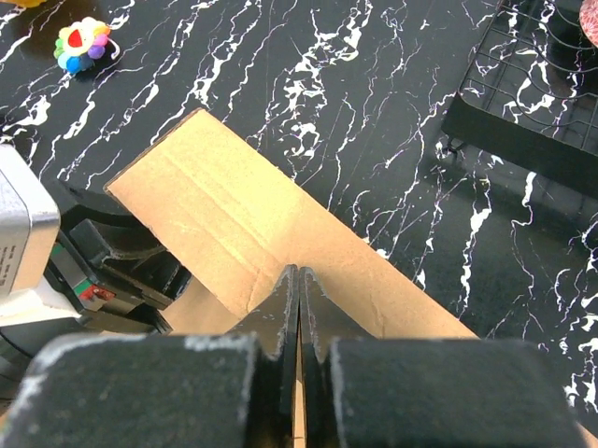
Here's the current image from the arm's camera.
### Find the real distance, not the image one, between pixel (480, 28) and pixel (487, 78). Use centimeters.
Straight line: 7.3 cm.

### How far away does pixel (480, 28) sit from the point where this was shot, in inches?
16.5 in from the camera.

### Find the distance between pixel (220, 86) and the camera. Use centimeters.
Maybe 40.8 cm.

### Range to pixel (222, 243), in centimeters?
Close to 15.0 cm.

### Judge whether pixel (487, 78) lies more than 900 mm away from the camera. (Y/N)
N

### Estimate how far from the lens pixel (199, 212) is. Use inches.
Roughly 6.1 in.

